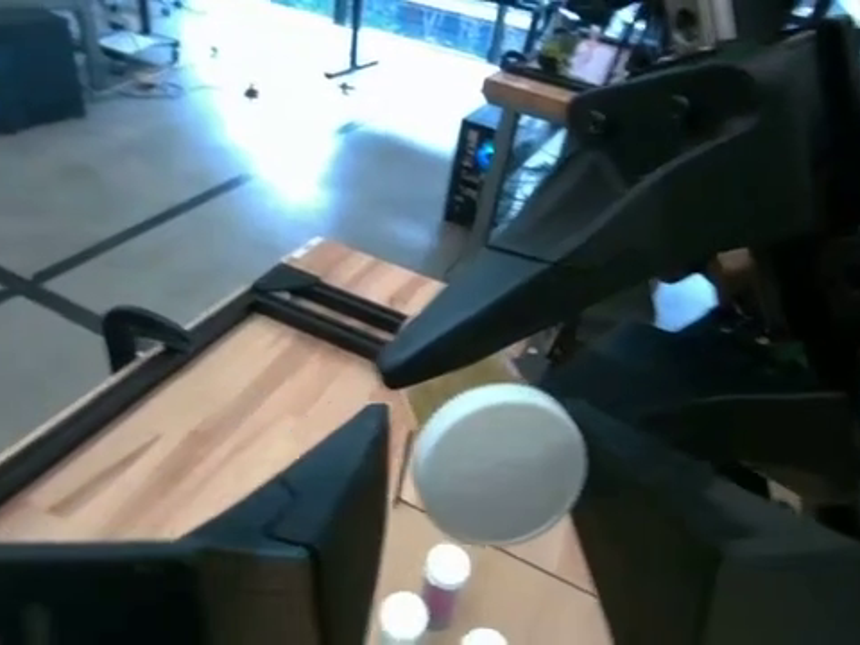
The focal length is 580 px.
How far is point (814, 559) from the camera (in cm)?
4.6
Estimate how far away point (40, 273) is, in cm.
204.3
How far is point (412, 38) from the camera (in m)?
4.478
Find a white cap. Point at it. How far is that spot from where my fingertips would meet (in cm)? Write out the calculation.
Where the fingertips would meet: pixel (473, 429), depth ≈ 11.0 cm
White cap: pixel (447, 558), depth ≈ 34.7 cm
Forward = object depth - fingertip depth = 34.7 - 11.0 = 23.7 cm
Right of the fingertips ≈ 0.6 cm
Down from the fingertips ≈ 11.9 cm
Distance = sqrt(forward^2 + right^2 + down^2) = sqrt(23.7^2 + 0.6^2 + 11.9^2) = 26.5 cm
